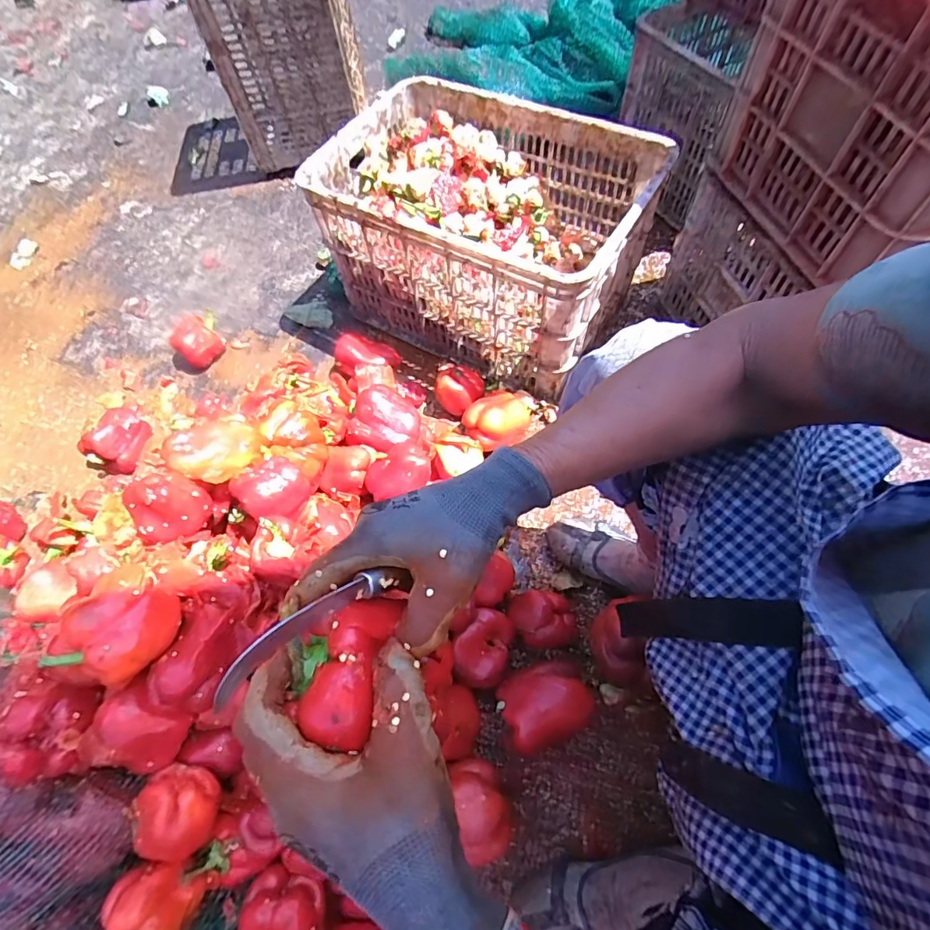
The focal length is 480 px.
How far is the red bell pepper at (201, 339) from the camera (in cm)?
97.8
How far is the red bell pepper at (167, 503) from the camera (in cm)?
54.3
